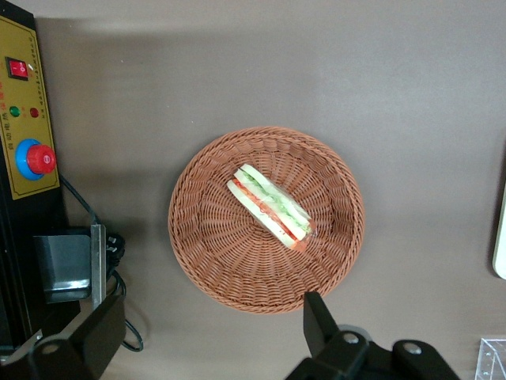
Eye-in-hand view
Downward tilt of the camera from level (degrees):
78
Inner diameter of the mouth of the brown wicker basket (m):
0.274
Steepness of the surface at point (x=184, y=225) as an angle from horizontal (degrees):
60
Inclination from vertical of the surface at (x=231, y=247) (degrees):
88
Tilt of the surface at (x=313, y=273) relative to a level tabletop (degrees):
54
